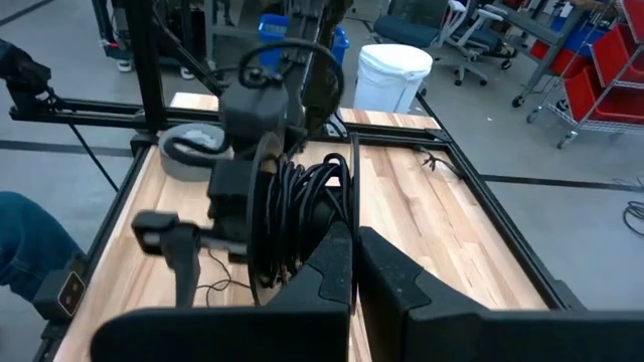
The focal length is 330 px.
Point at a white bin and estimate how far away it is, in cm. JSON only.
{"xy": [394, 64], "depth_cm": 181.0}
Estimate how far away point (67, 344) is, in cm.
38.8
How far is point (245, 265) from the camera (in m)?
0.51
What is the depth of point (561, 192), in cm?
226.7
